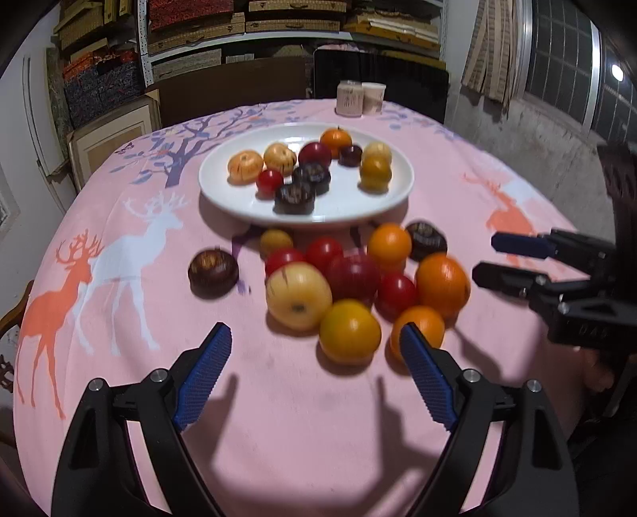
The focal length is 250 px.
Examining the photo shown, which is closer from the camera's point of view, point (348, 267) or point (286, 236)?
point (348, 267)

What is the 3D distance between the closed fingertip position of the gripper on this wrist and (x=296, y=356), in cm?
3.6

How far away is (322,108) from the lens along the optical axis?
55.5cm

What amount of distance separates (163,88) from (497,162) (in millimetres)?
1478

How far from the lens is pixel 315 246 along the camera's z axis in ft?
0.62

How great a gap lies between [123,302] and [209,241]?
0.10 m

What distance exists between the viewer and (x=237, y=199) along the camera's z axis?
25.2 cm

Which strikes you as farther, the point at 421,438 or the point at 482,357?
the point at 482,357

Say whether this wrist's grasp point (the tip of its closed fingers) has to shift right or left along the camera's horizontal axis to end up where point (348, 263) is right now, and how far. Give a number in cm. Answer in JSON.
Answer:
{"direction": "right", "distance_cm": 2.3}

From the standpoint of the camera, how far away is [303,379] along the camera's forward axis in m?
0.14

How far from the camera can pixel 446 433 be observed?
0.362 ft

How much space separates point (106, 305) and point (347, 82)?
620 mm

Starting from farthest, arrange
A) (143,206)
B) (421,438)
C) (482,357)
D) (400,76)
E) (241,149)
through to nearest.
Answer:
(400,76) > (241,149) > (143,206) > (482,357) > (421,438)

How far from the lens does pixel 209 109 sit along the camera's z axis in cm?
105.3

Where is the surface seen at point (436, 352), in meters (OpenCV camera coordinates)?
(0.049, 0.036, 0.085)

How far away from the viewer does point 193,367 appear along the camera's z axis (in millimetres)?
77

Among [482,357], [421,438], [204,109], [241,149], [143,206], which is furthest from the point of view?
[204,109]

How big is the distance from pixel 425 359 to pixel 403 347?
0.02m

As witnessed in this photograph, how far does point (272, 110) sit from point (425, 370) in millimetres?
642

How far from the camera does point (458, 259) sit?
0.21 m

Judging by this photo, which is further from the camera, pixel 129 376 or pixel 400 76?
pixel 400 76

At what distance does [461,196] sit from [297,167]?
0.23 metres

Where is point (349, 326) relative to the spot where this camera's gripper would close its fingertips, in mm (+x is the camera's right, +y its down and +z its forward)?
(19, 1, 3)

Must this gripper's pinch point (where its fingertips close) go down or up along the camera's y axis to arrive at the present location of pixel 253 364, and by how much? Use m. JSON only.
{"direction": "down", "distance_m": 0.032}

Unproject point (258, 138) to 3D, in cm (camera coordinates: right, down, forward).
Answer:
(-8.7, -18.8, 33.4)

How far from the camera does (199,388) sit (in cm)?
7.6

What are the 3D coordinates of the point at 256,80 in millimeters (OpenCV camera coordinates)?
(-320, -989, 1040)
